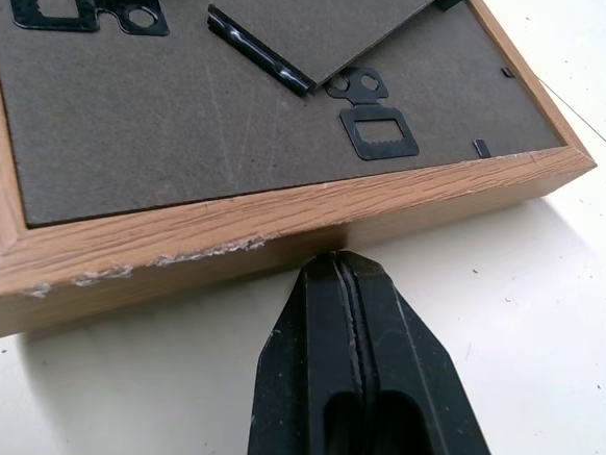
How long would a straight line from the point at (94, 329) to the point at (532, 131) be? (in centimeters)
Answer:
approx 14.5 centimetres
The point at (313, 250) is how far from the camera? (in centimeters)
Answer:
Somewhere near 9.0 centimetres.
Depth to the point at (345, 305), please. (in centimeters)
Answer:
Depth: 7.0 centimetres.
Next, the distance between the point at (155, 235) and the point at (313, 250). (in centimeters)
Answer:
~3.6 centimetres
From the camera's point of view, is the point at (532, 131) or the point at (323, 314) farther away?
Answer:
I'd go with the point at (532, 131).
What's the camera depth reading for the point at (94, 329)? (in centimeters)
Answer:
8.6 centimetres from the camera.
